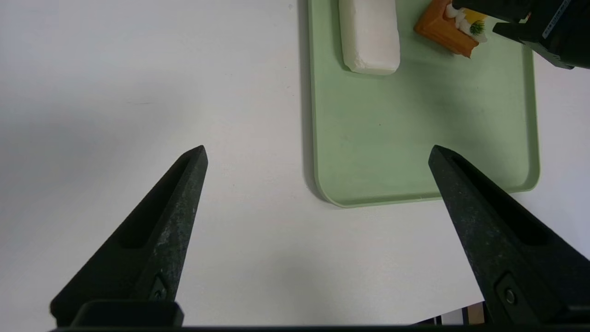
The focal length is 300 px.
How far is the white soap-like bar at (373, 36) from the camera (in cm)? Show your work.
Real size ≈ 6.0 cm
Endpoints: (341, 38), (398, 35)
Size in pixels = √((398 - 341)² + (38 - 35)²) = 57 px
Distance from the camera = focal length · real size / size in pixels = 300 · 6.0 / 57 = 31.6 cm
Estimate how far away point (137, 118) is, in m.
0.235
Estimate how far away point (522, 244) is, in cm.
7.4
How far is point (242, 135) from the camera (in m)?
0.268
